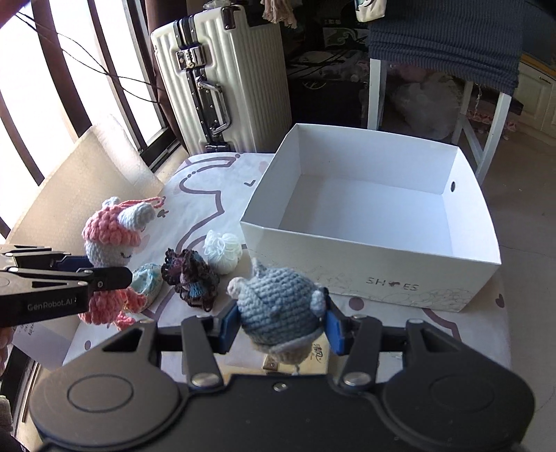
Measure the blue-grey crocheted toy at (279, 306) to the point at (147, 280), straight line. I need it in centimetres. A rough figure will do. about 34 cm
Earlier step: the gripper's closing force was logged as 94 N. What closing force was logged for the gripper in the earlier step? The logged closing force was 94 N.
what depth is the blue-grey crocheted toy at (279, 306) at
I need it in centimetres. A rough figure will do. about 11 cm
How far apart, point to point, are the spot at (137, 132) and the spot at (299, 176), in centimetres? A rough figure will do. about 47 cm
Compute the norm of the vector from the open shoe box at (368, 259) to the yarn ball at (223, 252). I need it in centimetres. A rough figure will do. about 20 cm
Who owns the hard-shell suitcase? Can't tell from the photo.
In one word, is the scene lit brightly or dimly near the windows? Brightly
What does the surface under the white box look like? It is a pale surface with a dark swirling pattern.
